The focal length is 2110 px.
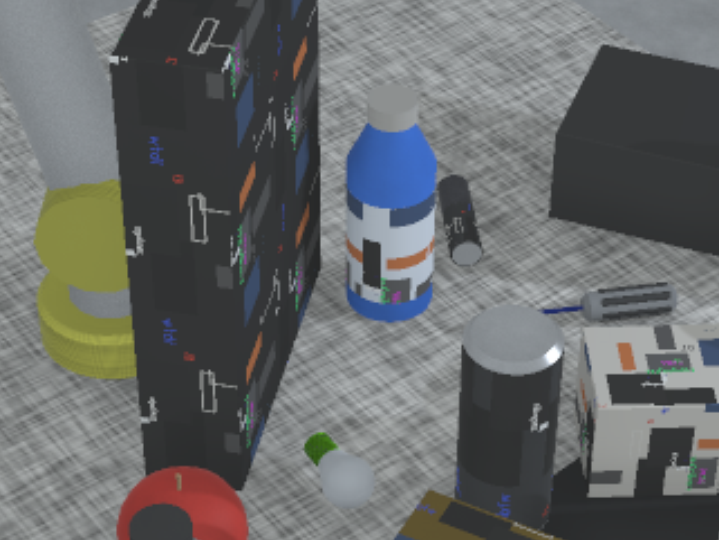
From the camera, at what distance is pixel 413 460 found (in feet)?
3.972

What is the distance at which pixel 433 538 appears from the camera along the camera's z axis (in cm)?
105.9

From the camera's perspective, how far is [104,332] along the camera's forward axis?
4.074ft

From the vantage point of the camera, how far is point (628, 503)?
3.880 ft

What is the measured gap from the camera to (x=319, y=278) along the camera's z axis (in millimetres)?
1335

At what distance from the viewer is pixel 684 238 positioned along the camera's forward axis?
1354mm

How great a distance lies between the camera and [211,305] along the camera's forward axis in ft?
3.625

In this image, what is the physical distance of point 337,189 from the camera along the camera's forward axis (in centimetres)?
140.6

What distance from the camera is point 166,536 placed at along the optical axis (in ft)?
3.249
